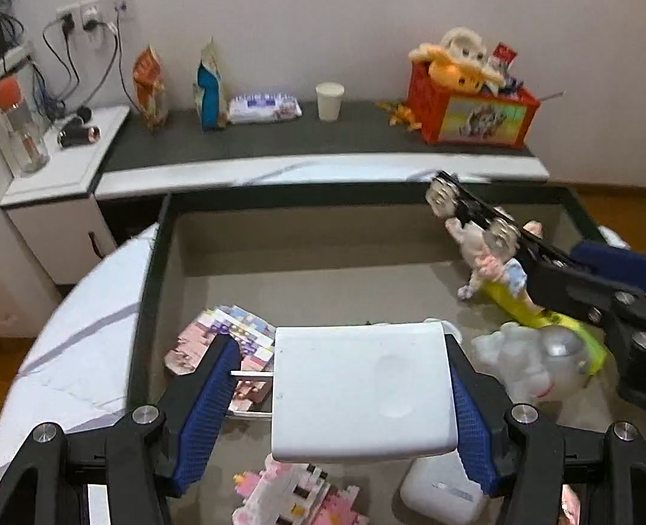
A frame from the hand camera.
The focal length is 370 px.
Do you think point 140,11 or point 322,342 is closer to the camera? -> Point 322,342
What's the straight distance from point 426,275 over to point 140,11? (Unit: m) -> 0.992 m
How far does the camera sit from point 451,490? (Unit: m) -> 0.138 m
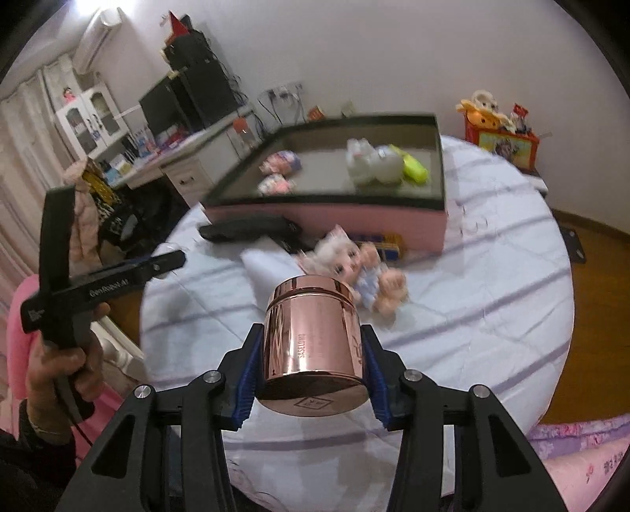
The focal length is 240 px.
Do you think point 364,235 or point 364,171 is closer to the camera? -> Point 364,235
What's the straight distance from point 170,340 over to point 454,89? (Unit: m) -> 1.303 m
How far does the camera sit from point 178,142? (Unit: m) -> 1.057 m
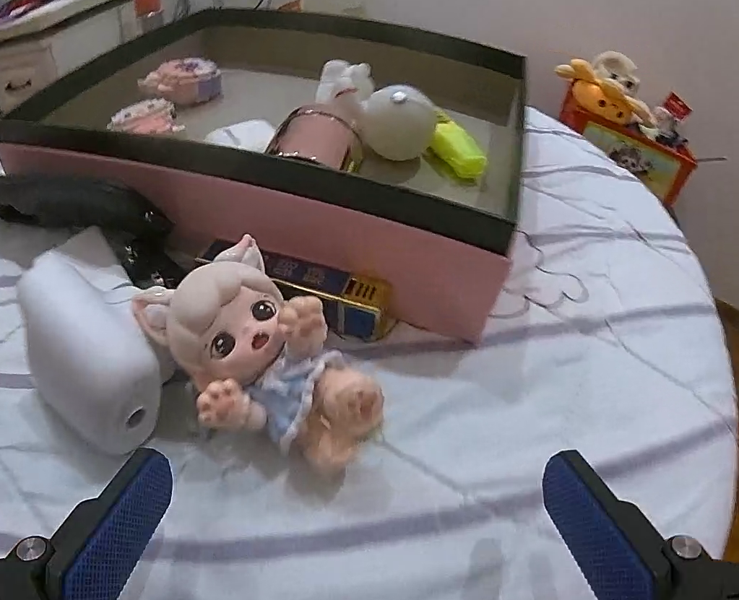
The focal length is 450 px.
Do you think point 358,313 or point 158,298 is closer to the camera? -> Point 158,298
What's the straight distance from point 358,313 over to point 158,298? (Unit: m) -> 0.071 m
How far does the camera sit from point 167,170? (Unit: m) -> 0.161 m
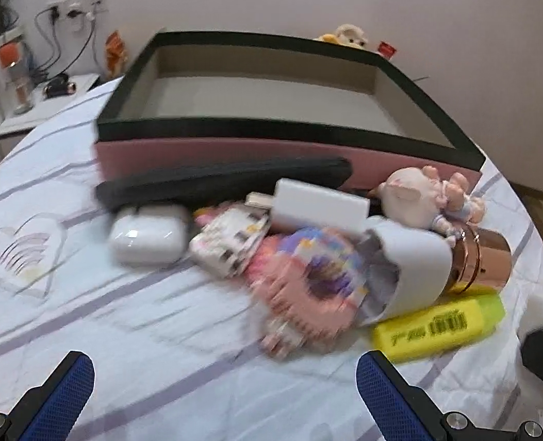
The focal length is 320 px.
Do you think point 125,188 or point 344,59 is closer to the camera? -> Point 125,188
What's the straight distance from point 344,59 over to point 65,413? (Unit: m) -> 0.433 m
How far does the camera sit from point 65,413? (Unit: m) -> 0.067 m
